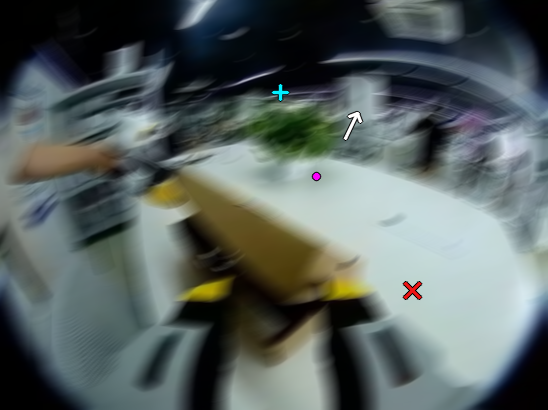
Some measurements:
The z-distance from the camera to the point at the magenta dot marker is 0.79 metres.
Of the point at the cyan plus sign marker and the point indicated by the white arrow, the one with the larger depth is the point at the cyan plus sign marker.
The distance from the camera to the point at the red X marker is 0.24 metres.
